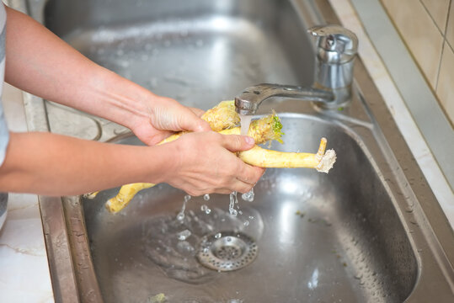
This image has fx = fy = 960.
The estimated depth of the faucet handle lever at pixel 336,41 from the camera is one hundred fifty-three centimetres.
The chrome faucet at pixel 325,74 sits one hundred fifty-nine centimetres from the camera.
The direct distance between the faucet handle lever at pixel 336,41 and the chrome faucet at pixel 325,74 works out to seven centimetres.
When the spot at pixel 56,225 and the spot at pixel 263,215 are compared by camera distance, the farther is the spot at pixel 263,215.
